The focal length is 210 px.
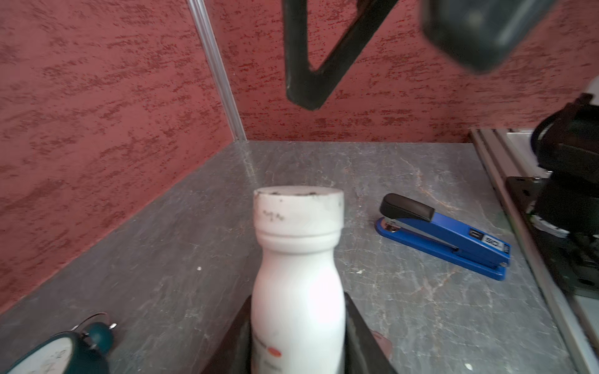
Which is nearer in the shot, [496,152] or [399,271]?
[399,271]

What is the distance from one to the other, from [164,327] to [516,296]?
1.371ft

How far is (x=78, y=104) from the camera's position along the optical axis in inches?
16.32

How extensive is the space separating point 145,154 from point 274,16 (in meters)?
0.479

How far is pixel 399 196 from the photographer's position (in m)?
0.299

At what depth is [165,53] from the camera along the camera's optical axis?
56.1 centimetres

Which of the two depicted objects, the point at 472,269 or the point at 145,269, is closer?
the point at 472,269

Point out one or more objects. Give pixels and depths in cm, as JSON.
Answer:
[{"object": "small all-white bottle", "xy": [297, 258], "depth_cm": 6.4}]

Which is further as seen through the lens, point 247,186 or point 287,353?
point 247,186

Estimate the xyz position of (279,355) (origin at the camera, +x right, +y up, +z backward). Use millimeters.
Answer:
(-5, -47, -63)

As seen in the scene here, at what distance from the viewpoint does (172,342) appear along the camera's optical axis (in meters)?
0.256

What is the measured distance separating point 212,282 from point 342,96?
54.2 cm

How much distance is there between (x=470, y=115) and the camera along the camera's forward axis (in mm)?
515

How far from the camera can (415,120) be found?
56.9cm

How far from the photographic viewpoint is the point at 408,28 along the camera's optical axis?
0.473 metres

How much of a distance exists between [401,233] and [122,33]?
0.685 metres

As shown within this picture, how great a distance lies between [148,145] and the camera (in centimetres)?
54.0

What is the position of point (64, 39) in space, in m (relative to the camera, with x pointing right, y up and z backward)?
(-0.431, 0.254, -0.390)
